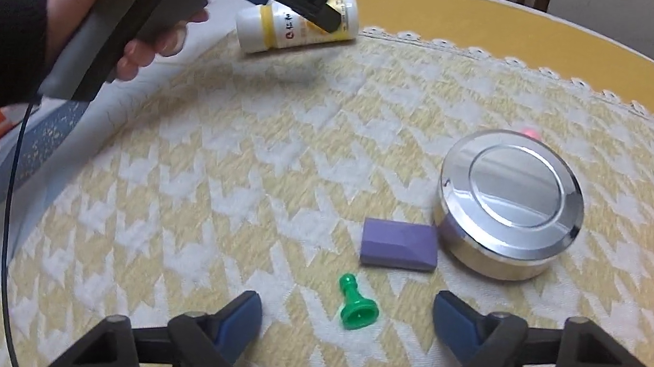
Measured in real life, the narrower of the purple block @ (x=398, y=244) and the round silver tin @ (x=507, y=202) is the purple block.
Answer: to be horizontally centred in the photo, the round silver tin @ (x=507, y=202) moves left.
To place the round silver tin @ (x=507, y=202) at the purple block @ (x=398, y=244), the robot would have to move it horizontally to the left in the image.
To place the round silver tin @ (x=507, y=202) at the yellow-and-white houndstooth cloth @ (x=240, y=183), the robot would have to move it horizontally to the left in the image.
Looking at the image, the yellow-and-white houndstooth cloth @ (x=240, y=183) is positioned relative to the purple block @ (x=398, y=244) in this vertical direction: up.
